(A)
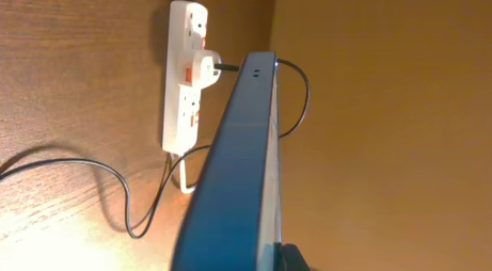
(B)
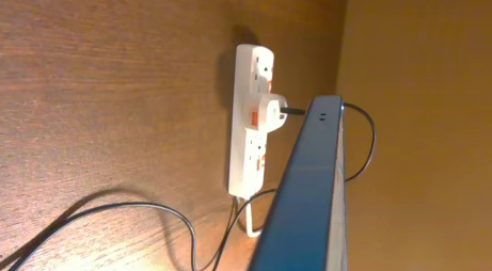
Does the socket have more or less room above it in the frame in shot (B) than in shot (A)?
More.

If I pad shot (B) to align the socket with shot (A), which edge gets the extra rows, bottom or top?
Bottom.

